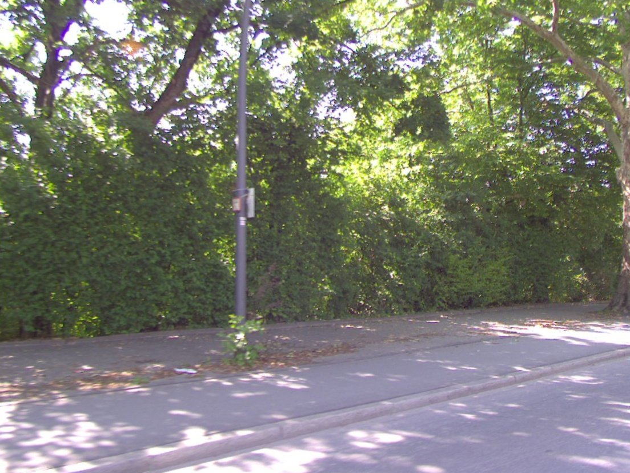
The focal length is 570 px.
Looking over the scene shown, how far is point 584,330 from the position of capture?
13170 millimetres

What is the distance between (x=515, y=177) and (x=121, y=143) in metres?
17.4

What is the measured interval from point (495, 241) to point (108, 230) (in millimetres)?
12594

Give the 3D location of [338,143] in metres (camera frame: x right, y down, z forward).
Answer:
(0.53, -2.08, 13.37)

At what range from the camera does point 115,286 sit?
10.1 metres

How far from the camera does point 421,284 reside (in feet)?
54.6

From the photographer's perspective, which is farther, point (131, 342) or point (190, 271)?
point (190, 271)

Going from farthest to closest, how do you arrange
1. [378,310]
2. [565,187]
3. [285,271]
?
[565,187] > [378,310] > [285,271]

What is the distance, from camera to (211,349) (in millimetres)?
9191

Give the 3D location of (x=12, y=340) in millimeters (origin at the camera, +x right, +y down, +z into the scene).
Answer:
(-4945, 1639, 9029)

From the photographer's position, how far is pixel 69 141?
996 cm

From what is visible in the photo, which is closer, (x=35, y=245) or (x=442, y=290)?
(x=35, y=245)

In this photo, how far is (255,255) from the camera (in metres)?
12.7

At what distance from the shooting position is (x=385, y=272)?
15.8 metres

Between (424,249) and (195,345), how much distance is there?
30.9 feet

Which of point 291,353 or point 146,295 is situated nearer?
point 291,353

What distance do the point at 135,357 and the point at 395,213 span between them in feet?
32.8

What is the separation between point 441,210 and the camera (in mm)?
17984

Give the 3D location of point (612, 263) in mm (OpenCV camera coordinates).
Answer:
(13016, 1157, 25325)

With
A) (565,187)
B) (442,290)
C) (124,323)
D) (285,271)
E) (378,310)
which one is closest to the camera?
(124,323)

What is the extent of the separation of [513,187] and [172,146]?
44.6ft

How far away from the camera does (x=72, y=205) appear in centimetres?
942

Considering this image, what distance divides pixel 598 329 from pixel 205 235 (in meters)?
9.32
